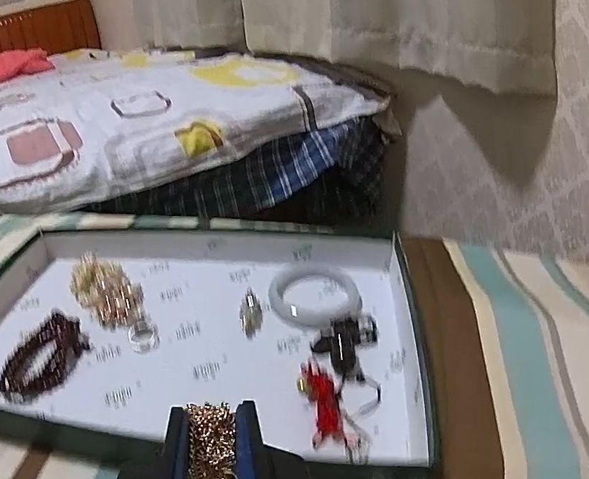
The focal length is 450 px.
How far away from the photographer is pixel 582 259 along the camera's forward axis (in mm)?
712

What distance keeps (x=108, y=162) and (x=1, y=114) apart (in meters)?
0.46

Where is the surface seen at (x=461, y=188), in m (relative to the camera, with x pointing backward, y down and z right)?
(-0.906, -0.119, 0.362)

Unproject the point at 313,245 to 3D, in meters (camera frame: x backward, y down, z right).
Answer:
(-0.366, 0.005, 0.016)

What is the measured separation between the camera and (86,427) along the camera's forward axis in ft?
0.61

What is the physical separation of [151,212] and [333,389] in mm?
586

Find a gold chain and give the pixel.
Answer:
(214, 470)

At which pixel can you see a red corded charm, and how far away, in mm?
(321, 405), 240 mm

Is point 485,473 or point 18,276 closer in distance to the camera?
point 485,473

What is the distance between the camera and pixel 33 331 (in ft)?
0.97

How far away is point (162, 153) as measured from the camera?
2.333 feet

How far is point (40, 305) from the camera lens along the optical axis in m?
0.32

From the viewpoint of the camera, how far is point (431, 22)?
0.77 metres

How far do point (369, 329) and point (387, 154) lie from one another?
2.639ft

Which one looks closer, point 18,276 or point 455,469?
point 455,469

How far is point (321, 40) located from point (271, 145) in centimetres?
29.4

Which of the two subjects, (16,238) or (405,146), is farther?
(405,146)

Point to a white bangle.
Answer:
(315, 298)

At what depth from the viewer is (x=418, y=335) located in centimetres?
26.3

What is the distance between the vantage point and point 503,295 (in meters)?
0.35
